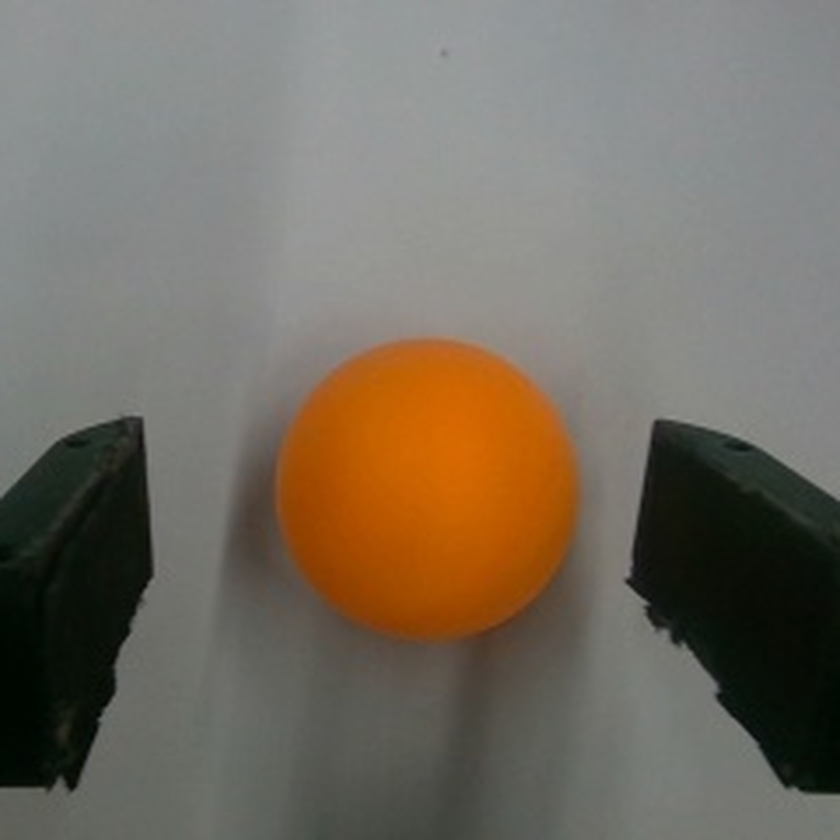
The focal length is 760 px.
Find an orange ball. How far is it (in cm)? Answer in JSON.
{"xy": [428, 495], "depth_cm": 8.7}
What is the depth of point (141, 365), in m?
0.133
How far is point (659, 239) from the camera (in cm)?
12.7
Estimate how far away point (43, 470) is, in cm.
8.2
